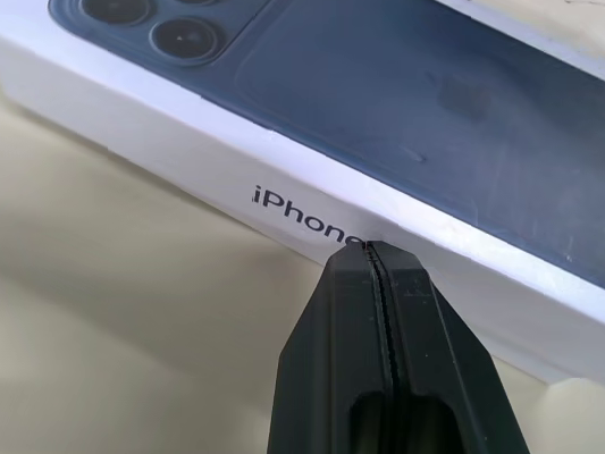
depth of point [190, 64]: 10 cm
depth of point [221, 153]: 10 cm
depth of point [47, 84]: 10 cm
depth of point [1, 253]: 11 cm
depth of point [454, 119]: 11 cm
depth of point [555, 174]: 10 cm
